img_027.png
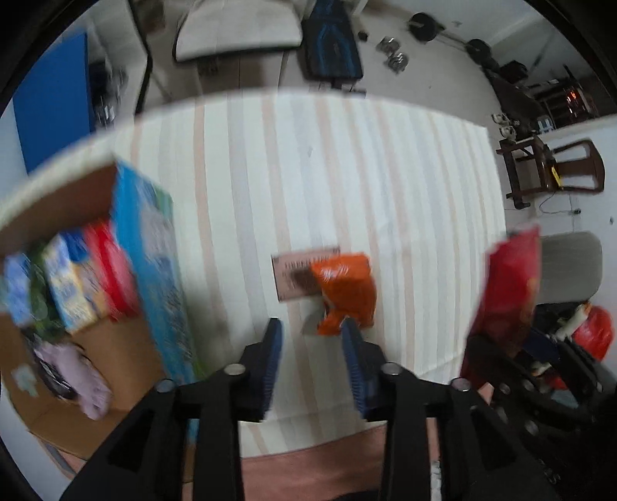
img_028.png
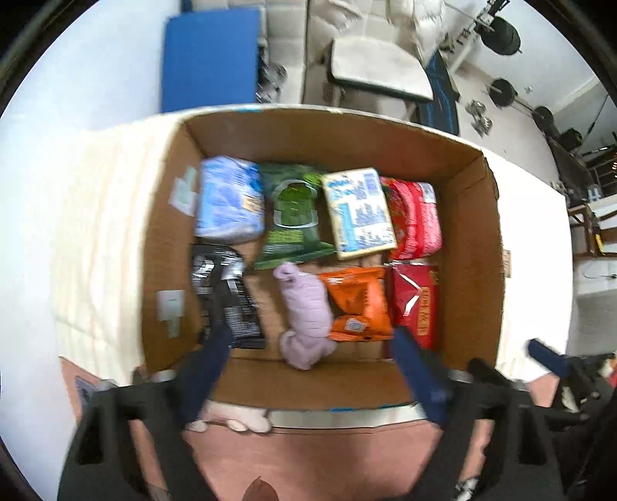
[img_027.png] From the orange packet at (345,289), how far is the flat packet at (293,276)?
They're about 6.1 cm apart.
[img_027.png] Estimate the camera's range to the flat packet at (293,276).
Its depth is about 22.9 cm.
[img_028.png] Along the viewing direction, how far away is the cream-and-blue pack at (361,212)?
Around 23.2 cm.
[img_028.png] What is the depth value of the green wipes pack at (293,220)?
Maybe 22.4 cm.
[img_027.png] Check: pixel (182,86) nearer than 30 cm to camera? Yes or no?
no
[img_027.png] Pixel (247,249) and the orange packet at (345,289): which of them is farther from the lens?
Farther: pixel (247,249)
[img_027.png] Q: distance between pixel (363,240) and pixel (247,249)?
Roughly 12.0 cm.
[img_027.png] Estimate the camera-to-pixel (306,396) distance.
The depth is 23.9 cm.
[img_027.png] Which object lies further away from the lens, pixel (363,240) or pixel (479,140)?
Pixel (479,140) is more distant.
